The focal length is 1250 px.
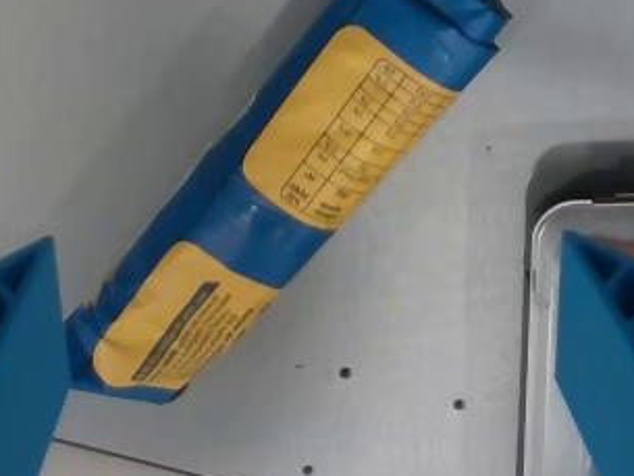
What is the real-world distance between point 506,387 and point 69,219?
137 millimetres

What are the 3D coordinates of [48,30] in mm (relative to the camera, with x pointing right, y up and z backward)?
(-69, 54, -327)

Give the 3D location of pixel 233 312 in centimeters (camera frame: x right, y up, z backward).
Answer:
(-2.2, -2.0, -33.2)

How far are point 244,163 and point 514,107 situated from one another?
0.076 m

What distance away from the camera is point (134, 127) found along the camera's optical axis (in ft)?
1.111

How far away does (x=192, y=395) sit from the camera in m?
0.375

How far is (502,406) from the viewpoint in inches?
14.89

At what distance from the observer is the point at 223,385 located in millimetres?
373

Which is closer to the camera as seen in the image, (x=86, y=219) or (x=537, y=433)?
(x=86, y=219)

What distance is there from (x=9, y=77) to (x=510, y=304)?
0.153 meters

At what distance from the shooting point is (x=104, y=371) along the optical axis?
0.337 m

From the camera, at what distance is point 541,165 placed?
0.345m

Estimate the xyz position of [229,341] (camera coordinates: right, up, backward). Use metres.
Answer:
(-0.024, -0.028, -0.338)

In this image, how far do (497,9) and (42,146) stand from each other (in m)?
0.127

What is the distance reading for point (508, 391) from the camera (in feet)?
1.234

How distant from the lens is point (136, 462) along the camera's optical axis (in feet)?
1.262

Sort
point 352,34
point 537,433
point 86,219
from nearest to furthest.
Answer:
point 352,34 → point 86,219 → point 537,433

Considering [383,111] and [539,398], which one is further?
[539,398]

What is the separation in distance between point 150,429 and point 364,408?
0.214 feet

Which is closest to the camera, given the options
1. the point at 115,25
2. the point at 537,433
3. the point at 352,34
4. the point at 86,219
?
the point at 352,34

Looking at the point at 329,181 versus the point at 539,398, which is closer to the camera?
the point at 329,181

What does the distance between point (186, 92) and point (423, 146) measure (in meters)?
0.066

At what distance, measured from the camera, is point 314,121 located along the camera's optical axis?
1.015 ft
